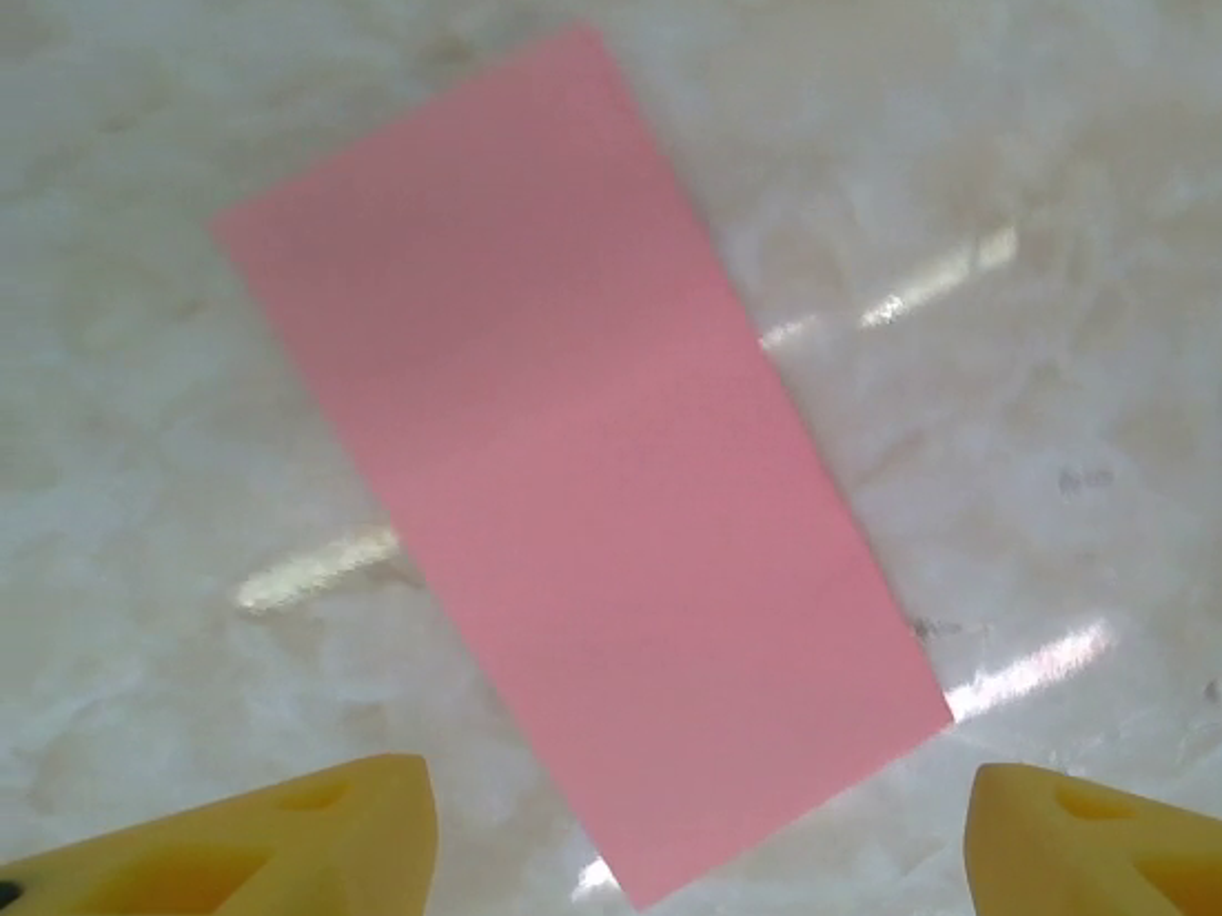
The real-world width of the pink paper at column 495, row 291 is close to 4 inches.
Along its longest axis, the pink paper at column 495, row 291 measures 8 inches.
